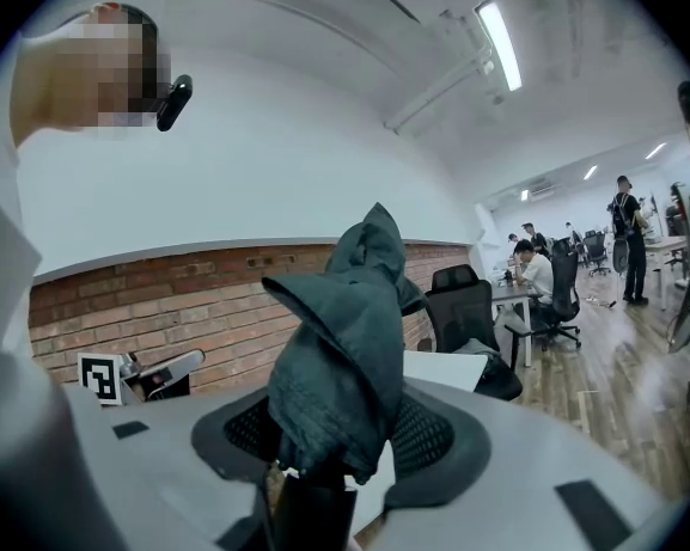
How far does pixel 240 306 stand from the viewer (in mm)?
656

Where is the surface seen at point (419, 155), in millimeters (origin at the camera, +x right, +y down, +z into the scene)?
(918, -1488, 1933)

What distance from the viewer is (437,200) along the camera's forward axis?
186.4 cm

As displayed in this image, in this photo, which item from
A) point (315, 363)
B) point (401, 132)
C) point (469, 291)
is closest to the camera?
point (315, 363)

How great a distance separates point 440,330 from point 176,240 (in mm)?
1527

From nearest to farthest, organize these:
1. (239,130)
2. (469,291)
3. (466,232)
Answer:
1. (239,130)
2. (469,291)
3. (466,232)

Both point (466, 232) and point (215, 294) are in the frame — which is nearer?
point (215, 294)

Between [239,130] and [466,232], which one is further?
[466,232]

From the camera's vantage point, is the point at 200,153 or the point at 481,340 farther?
the point at 481,340

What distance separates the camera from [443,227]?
1.763m

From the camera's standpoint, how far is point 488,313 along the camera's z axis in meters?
1.044

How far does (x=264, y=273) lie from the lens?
0.747m

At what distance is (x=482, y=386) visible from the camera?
760 mm

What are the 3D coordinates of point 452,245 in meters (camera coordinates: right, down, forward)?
(1.427, -0.405, 2.187)

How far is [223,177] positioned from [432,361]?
1.169 metres

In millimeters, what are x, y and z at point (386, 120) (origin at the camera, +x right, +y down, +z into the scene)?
(452, -1670, 1582)

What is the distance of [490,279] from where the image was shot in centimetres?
237.6

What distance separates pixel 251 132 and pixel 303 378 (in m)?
1.052

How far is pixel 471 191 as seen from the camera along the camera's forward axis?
2460mm

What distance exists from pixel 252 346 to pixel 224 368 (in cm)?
14.4

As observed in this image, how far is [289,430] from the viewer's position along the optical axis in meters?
0.065

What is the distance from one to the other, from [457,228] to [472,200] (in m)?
0.956

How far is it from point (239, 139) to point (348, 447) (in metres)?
1.028
